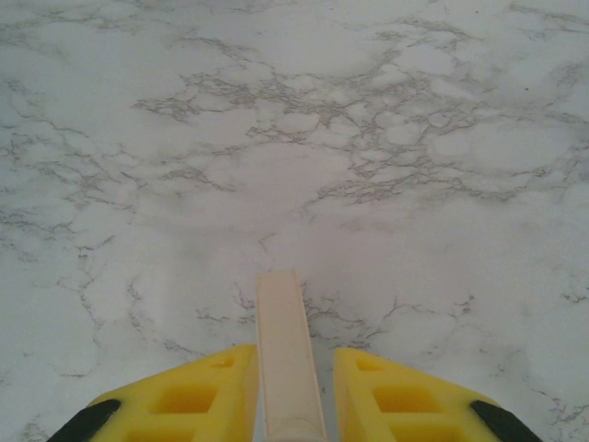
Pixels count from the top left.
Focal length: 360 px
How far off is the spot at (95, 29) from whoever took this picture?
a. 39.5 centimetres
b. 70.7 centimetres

a.

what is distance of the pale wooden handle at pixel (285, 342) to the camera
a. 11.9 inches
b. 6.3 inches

b.

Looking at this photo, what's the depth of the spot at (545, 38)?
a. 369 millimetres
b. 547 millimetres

a.

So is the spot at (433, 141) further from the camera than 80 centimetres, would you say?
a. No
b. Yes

a.

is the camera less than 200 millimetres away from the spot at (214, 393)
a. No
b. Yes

b.

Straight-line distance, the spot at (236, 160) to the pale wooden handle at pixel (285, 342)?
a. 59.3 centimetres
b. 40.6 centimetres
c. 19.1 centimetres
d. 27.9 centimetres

c.

